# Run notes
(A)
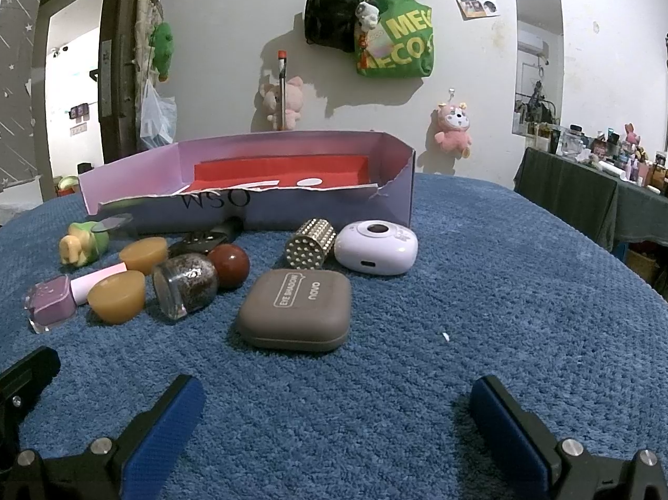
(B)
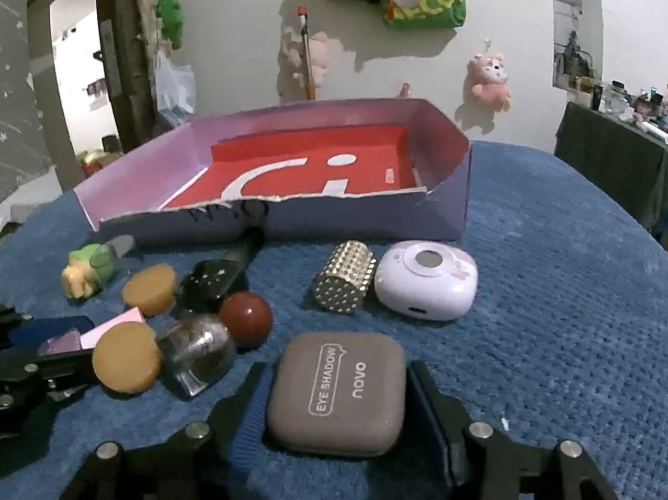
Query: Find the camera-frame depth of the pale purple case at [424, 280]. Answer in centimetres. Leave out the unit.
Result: 14.4
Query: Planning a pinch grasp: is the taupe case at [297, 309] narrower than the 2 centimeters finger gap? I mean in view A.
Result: no
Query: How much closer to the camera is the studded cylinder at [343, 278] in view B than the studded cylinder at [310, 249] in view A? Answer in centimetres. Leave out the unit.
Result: 4.2
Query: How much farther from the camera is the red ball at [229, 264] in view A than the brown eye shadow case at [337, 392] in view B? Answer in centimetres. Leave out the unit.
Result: 6.2
